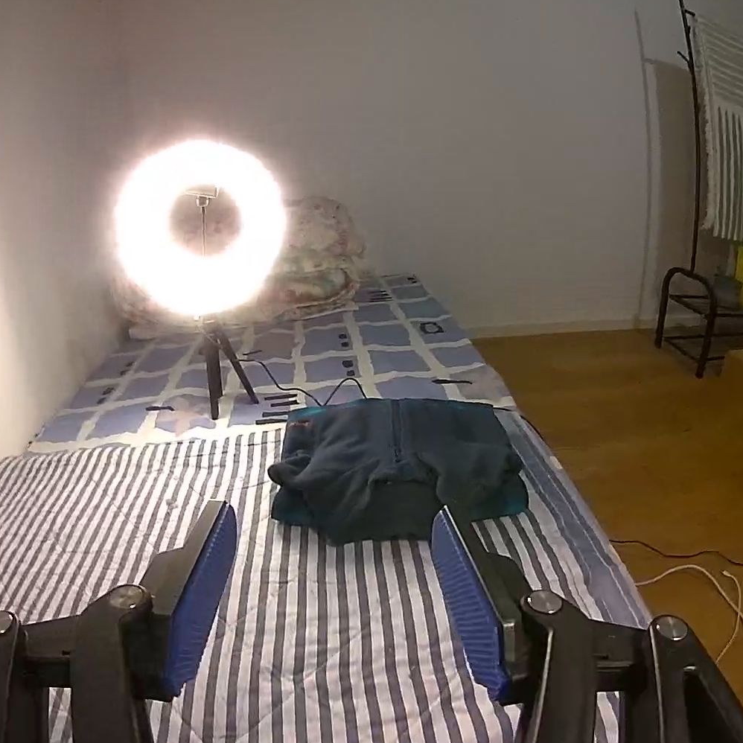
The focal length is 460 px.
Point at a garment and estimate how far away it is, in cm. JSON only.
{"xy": [365, 469], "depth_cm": 54.1}
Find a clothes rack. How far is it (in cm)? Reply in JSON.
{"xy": [708, 331], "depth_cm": 130.5}
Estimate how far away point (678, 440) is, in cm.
107.1
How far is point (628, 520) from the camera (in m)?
0.860
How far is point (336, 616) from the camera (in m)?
0.417
